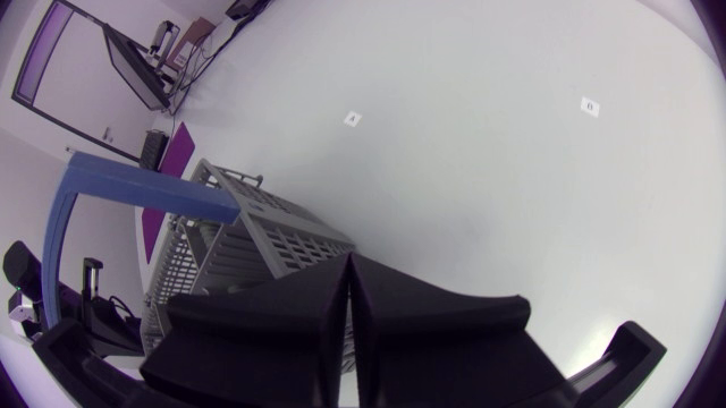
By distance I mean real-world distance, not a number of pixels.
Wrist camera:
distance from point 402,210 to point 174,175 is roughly 584 mm
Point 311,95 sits 313 mm from the camera.
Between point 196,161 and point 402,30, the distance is 449 mm.
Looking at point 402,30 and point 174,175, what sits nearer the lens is point 402,30.
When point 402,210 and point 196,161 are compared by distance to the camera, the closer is point 402,210.
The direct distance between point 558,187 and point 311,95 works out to 290 mm.
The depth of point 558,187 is 142 mm.
